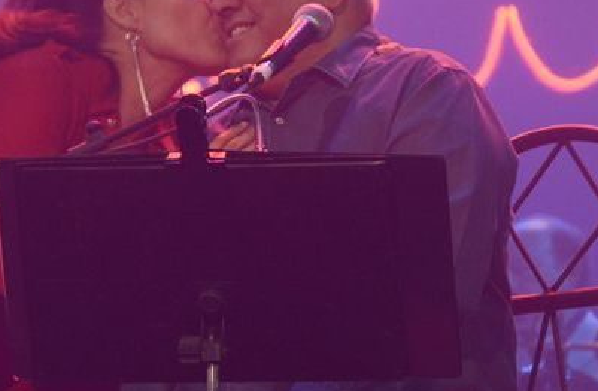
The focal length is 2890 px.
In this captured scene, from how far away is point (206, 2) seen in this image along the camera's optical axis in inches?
215

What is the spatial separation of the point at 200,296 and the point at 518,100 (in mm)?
7709

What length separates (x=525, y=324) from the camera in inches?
409

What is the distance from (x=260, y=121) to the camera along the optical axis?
452 centimetres

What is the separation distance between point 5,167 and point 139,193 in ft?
0.62

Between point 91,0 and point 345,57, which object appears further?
point 91,0

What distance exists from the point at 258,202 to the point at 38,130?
66.9 inches

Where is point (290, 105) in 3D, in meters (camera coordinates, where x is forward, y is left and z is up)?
(4.54, 0.01, 0.14)

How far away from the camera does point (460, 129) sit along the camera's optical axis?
4.14 m

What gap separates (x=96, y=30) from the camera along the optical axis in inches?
228

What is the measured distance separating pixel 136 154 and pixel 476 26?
7.64m

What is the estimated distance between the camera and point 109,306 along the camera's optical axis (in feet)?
11.6

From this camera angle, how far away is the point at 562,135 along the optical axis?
5054mm

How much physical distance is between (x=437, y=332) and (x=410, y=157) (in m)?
0.22

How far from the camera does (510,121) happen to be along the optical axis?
11.2 metres

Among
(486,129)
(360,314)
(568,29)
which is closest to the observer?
(360,314)

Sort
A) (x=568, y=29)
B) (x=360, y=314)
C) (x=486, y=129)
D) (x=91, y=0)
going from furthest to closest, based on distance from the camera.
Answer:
1. (x=568, y=29)
2. (x=91, y=0)
3. (x=486, y=129)
4. (x=360, y=314)

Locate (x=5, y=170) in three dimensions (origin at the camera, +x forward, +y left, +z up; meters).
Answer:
(3.54, 0.36, 0.03)

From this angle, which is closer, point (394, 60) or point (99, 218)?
point (99, 218)

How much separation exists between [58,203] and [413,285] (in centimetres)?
45

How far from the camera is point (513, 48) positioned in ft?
36.5

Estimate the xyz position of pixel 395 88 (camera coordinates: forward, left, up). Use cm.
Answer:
(432, -14, 16)

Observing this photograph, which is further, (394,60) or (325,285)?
(394,60)
